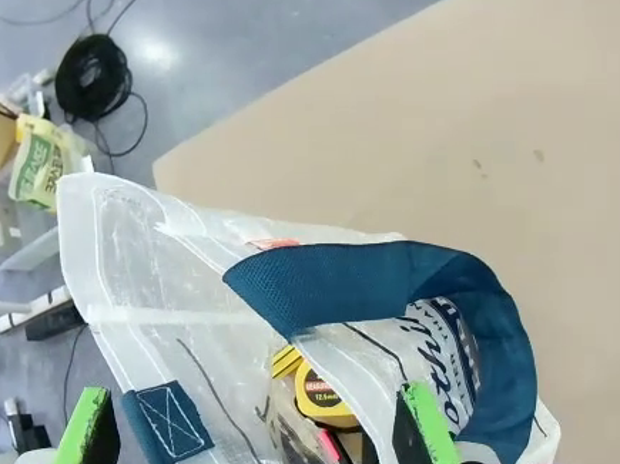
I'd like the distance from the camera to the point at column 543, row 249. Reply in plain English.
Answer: 42.4 centimeters or so.
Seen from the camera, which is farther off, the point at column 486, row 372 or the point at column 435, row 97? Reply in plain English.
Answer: the point at column 435, row 97
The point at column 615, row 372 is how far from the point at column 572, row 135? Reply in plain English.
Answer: Around 21.3 centimeters, point to point.
